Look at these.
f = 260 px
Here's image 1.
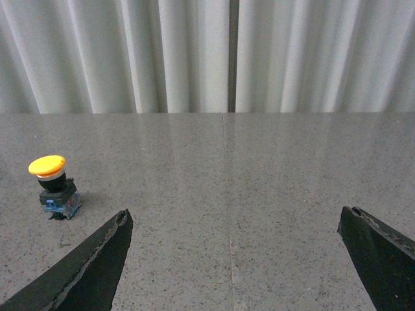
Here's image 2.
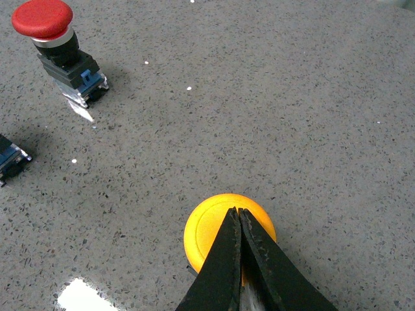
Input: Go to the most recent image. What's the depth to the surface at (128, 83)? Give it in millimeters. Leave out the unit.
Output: 246
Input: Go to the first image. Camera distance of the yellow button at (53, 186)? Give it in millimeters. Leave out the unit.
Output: 300
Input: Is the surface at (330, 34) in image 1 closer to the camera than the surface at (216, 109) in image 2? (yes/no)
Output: No
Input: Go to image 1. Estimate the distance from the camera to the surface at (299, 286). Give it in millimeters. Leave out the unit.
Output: 243
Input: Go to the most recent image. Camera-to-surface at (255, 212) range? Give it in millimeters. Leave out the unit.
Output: 110
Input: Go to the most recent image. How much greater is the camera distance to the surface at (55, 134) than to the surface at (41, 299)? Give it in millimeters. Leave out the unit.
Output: 58
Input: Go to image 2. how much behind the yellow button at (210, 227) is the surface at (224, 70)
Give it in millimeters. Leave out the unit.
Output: 152
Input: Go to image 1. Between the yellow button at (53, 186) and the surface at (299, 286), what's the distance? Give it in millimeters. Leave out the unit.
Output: 289
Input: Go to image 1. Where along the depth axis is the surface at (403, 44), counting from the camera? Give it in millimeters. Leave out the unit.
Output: 586
